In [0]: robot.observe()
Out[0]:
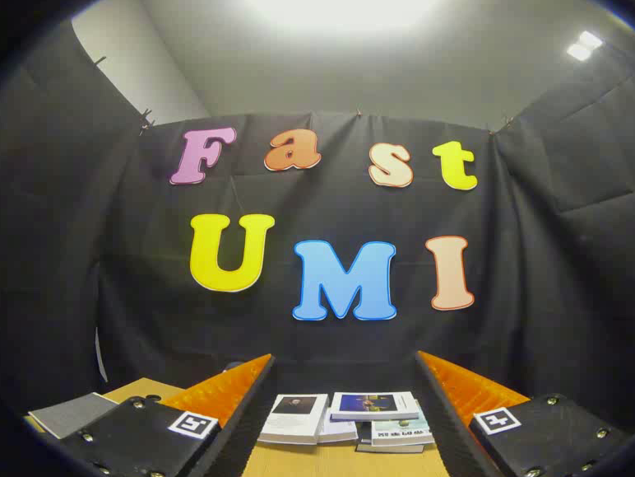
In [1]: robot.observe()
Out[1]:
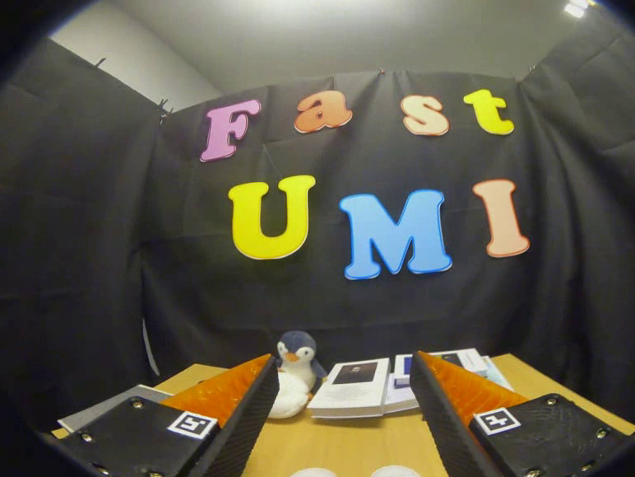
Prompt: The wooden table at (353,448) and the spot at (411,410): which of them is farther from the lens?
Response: spot at (411,410)

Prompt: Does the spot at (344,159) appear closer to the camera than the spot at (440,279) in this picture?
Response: no

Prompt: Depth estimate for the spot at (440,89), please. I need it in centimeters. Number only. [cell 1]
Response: 93.0

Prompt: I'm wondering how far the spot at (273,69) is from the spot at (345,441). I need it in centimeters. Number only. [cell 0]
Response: 310.1

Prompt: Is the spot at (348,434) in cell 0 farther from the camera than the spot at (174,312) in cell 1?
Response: no

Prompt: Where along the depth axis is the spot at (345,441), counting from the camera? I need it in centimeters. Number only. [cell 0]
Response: 48.1

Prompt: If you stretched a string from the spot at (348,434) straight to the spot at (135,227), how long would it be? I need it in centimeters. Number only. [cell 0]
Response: 117.4

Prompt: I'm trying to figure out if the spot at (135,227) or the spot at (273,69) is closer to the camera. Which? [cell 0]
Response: spot at (135,227)

